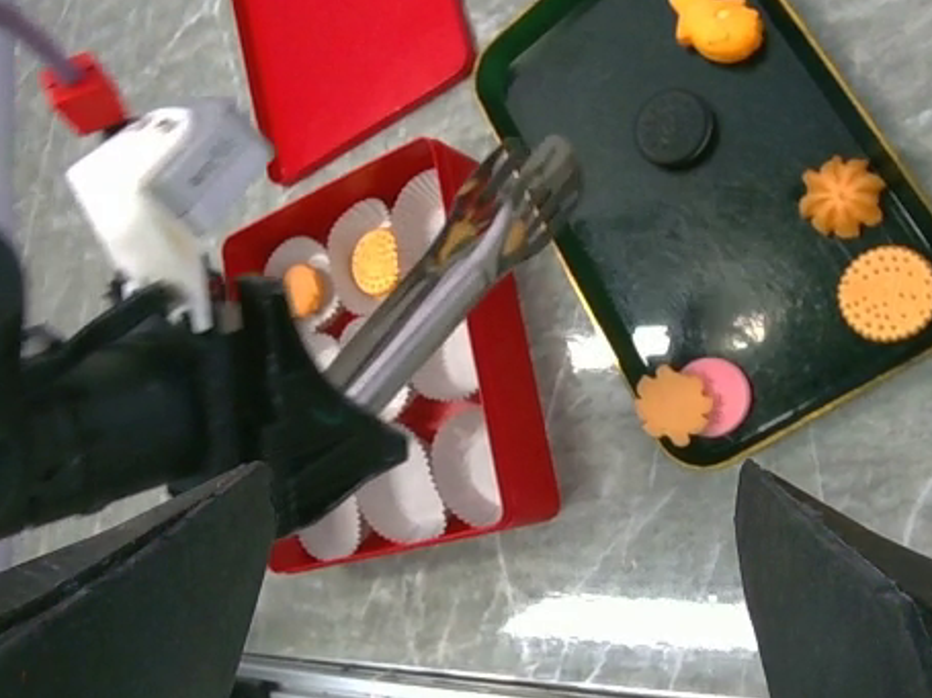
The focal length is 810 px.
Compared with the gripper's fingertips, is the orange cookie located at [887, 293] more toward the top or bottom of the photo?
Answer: The orange cookie located at [887, 293] is closer to the top edge than the gripper's fingertips.
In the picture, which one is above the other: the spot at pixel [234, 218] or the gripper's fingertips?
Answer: In the picture, the spot at pixel [234, 218] is above the gripper's fingertips.
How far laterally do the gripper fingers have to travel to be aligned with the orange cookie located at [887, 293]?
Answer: It comes to 18.6cm to the right.
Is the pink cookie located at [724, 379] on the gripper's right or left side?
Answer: Pretty sure it's right.
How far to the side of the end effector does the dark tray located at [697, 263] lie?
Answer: I'd say 10.2cm to the right.
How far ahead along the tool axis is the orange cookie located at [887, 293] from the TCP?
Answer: 21.6cm forward.
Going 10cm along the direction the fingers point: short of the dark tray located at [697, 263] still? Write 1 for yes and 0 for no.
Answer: 1
